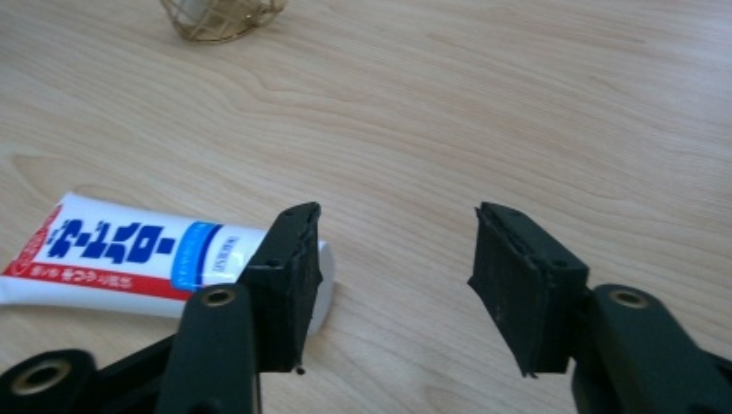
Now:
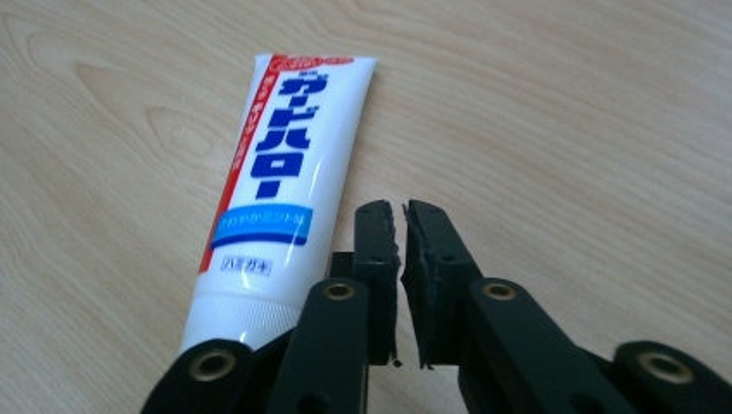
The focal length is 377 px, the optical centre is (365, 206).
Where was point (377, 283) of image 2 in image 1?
on the gripper
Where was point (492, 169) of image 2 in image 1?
[371, 206]
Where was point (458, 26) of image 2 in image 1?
[345, 95]
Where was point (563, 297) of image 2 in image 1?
[430, 306]
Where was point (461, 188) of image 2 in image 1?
[345, 225]
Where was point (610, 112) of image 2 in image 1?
[469, 150]
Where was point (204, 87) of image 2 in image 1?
[128, 164]
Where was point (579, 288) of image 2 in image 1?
[443, 297]
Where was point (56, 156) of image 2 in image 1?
out of view
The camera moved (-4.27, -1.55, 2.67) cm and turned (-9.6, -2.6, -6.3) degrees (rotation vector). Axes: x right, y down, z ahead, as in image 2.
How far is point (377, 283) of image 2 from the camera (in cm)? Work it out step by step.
In image 1: it moves with the camera, so can't triangulate
Depth by eye ≈ 7.5 cm
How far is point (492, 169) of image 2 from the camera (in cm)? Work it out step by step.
In image 1: (371, 206)
Lens distortion: small
Corrected for the turn = (371, 206) rotated by (9.6, 2.6, 6.3) degrees = (392, 144)
Disparity in x = 392 − 492 = -100 px
Pixels from centre = 392 − 365 = 27 px
Depth = (focal length × move right − pixels from centre × move ahead) / disparity = (377 × (-4.27) − 27 × 2.67) / (-100) = (-1609.79 − 72.09) / (-100) = -1681.88 / (-100) = 16.8 cm
